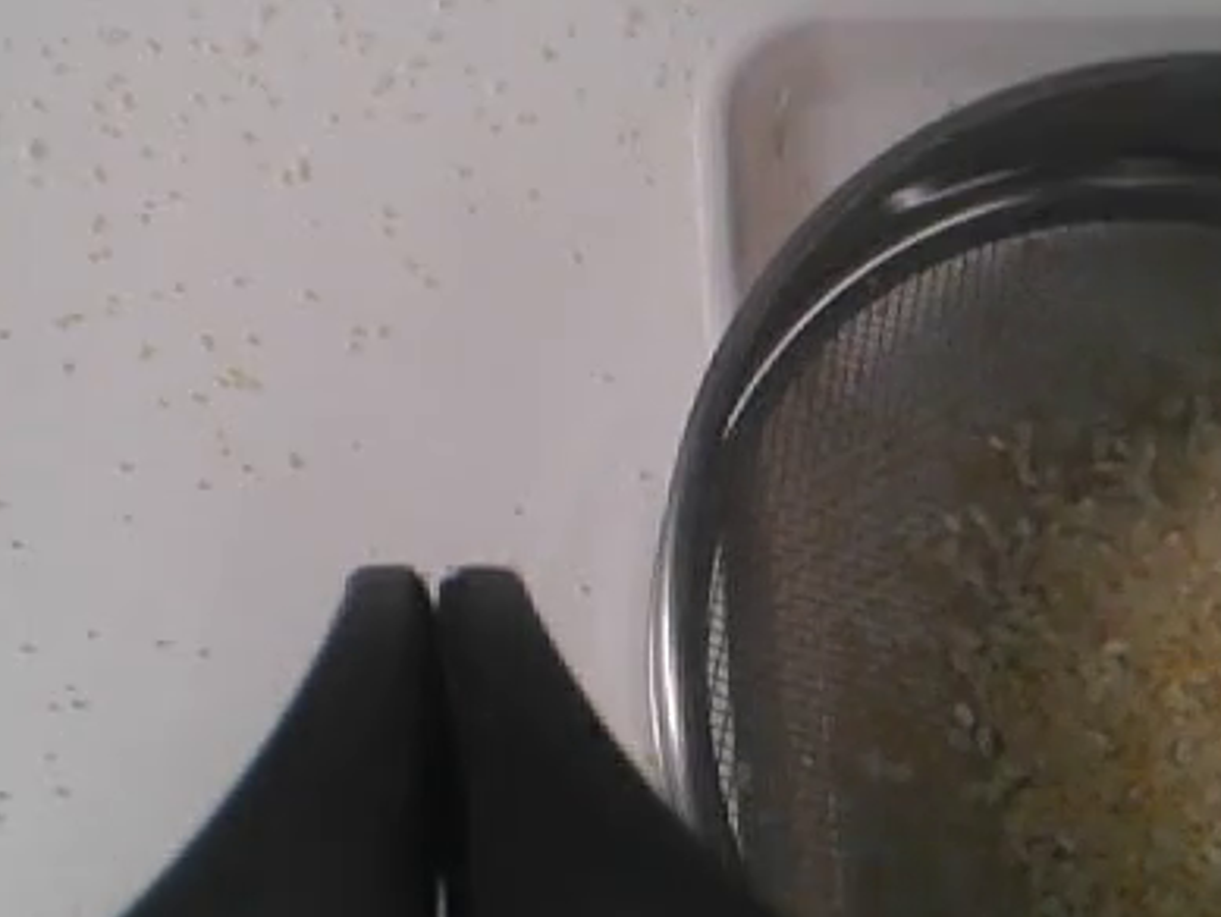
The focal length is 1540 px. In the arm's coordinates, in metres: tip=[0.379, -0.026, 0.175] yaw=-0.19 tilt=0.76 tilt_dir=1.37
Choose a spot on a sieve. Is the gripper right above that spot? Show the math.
Sieve: at (1087, 227)
Going straight down, the gripper lands at: (405, 822)
Error right in the picture ≈ 0.132 m
Error up in the picture ≈ 0.109 m
Picture right, in the arm's axes = (cos(yaw), sin(yaw)) = (cos(-0.19), sin(-0.19)) = (0.982, -0.189)
Picture up, in the arm's axes = (-sin(yaw), cos(yaw)) = (0.189, 0.982)
Move = error right × picture right + error up × picture up = 0.132 × (0.982, -0.189) + 0.109 × (0.189, 0.982) = (0.150, 0.082) m
Target = tip + move = (0.379, -0.026) + (0.150, 0.082) = (0.529, 0.056) m
Length of the move = √(0.150² + 0.082²) = 0.171 m
Lined up (within 0.02 m)? 0.171 ≥ 0.02, so no
